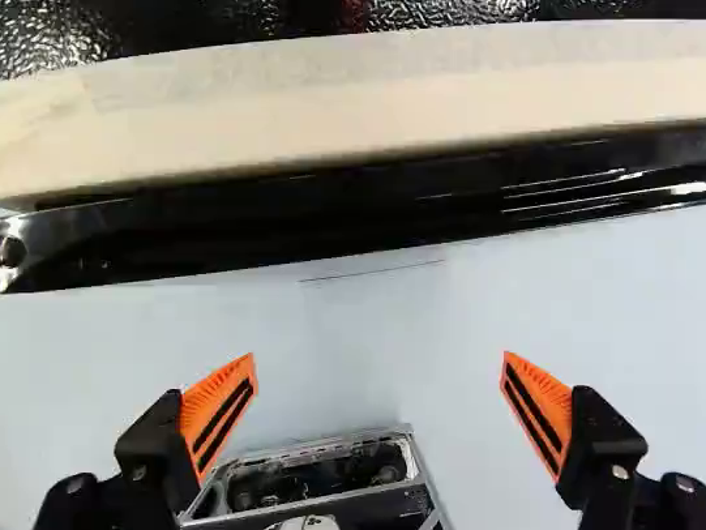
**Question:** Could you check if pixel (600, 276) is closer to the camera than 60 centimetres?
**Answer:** nope

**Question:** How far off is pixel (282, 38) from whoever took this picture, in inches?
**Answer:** Around 5.8 inches.

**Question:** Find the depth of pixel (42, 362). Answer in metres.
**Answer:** Estimated at 0.876 metres.

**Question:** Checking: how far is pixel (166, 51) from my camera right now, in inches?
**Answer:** 5.8 inches or so.

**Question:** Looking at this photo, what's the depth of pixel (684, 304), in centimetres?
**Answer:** 97.4 centimetres or so.

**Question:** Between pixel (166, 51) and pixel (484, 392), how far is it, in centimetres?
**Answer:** About 104.1 centimetres apart.

